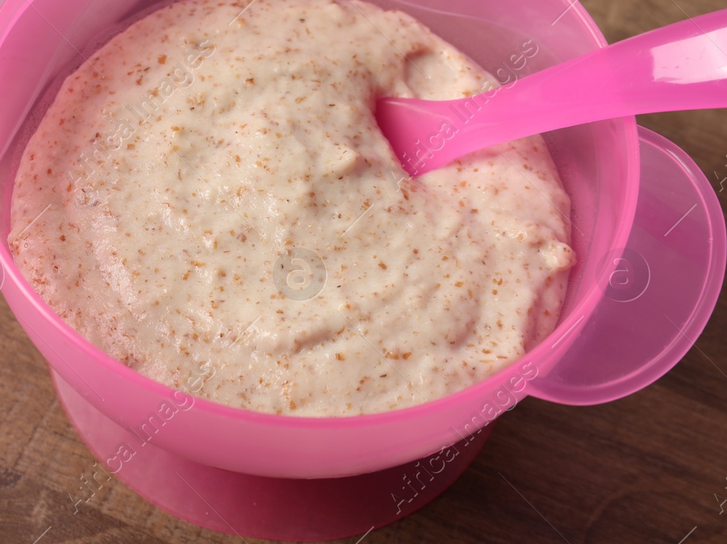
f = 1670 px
How far into the scene is the bowl side handle near (648, 285), counting from the camera (inches)? Return JSON.
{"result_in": 12.4}
How wide do my fingers need to spread to hold the bowl side handle near (648, 285) (inches)? Return JSON.
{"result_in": 0.9}
